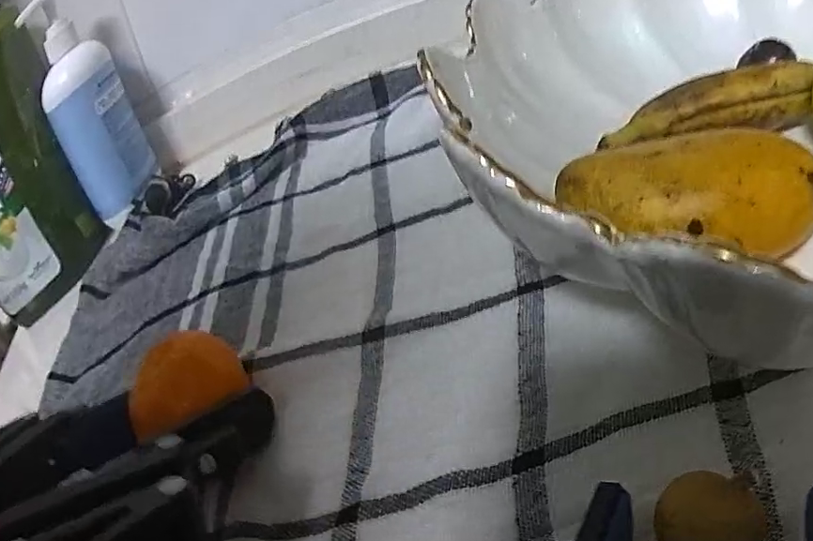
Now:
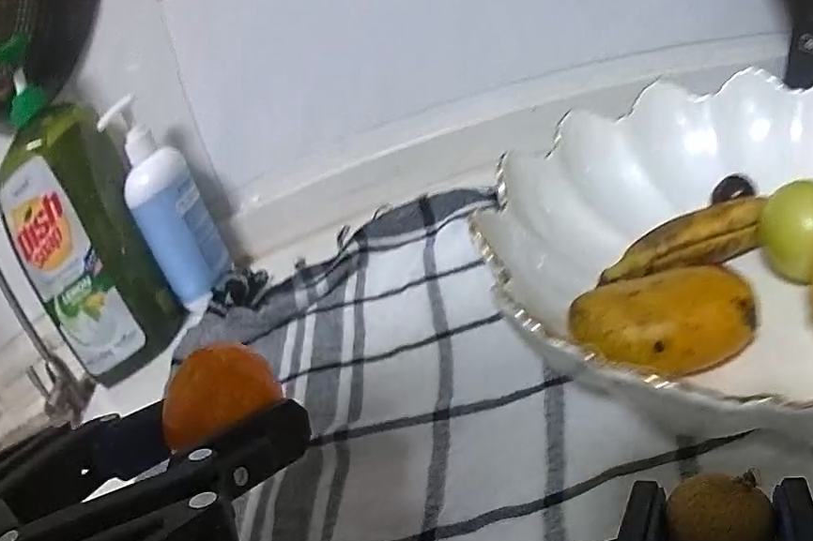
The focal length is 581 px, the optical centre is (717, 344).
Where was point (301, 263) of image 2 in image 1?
[232, 161]
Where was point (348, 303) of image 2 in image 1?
[277, 200]
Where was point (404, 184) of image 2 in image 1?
[357, 66]
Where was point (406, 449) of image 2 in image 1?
[328, 383]
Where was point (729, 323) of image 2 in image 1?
[798, 201]
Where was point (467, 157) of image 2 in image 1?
[432, 32]
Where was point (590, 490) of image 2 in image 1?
[585, 446]
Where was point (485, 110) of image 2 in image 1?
out of view
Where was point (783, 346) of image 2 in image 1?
out of view
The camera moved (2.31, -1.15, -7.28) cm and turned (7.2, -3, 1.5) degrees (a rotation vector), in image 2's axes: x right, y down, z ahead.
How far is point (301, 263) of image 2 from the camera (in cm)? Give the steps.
Match in image 1: (232, 161)
Lens distortion: too large to triangulate
Depth by eye ~ 35.9 cm
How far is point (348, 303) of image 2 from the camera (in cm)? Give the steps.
Match in image 1: (277, 200)
Lens distortion: too large to triangulate
Depth by eye ~ 31.5 cm
